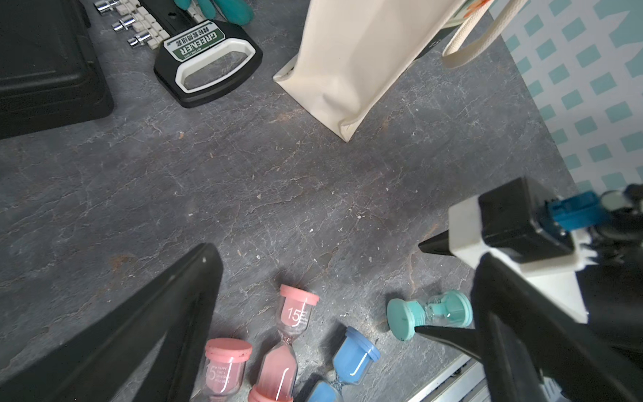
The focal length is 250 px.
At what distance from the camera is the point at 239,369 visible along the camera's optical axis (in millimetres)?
226

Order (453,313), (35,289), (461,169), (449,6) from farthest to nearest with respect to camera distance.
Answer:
1. (461,169)
2. (453,313)
3. (35,289)
4. (449,6)

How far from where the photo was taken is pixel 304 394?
0.857ft

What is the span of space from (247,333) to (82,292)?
0.522 feet

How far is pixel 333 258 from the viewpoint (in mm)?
332

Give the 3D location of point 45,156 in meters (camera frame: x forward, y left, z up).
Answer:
(0.247, 0.287, 0.043)

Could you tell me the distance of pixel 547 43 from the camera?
1.803 feet

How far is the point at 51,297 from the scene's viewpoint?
0.214 m

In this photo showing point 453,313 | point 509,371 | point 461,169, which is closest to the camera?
point 509,371

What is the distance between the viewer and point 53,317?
0.209 meters

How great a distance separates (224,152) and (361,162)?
194 mm

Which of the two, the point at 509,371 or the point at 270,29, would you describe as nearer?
the point at 509,371

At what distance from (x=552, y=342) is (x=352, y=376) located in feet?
0.794

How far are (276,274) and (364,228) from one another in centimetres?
14.1

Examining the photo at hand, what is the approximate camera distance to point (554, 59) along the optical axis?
1.794 ft

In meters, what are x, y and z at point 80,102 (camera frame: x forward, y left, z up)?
(0.238, 0.241, 0.092)

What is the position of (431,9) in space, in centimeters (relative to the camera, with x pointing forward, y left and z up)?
(19.2, -8.6, 14.0)

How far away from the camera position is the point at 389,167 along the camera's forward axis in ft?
1.266

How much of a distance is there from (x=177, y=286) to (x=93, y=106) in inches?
11.30

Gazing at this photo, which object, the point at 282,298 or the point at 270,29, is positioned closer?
the point at 282,298

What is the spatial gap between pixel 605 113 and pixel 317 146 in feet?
2.007

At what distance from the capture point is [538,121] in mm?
570

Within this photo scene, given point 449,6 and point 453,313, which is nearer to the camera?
point 449,6
